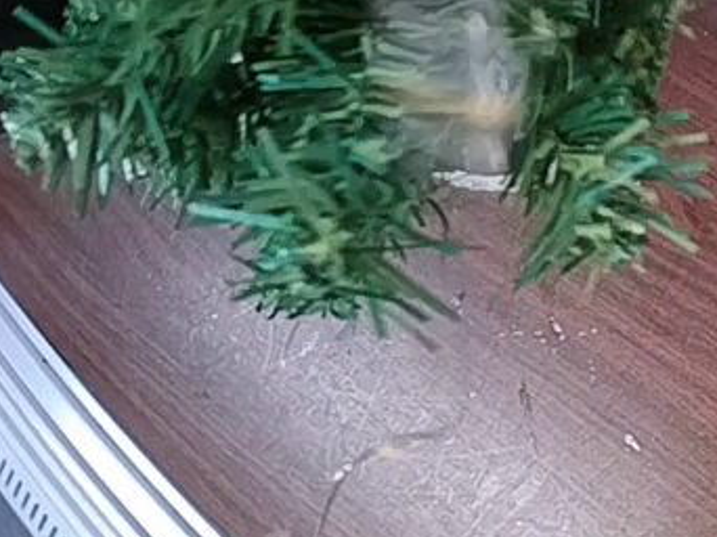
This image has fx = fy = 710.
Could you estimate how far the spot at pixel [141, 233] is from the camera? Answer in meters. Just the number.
0.411
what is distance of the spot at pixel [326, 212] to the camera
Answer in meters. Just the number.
0.117
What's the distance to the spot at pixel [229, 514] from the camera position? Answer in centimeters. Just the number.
37.9
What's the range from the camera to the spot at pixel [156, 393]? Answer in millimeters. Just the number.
402
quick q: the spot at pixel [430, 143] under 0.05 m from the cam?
no
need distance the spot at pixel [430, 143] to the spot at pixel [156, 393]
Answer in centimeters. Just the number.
33.2
